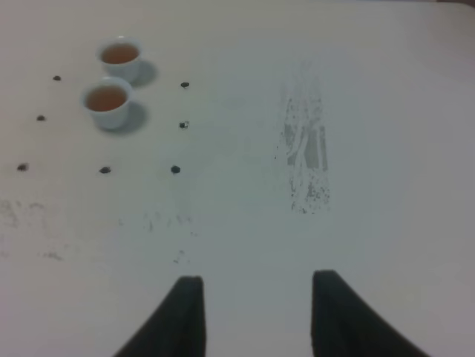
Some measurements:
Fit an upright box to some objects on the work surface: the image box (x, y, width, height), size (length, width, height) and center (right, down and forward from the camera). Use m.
- small white cup: [81, 77, 52, 53], [0.050, 0.036, 0.032], [-0.137, -0.070, 0.505] m

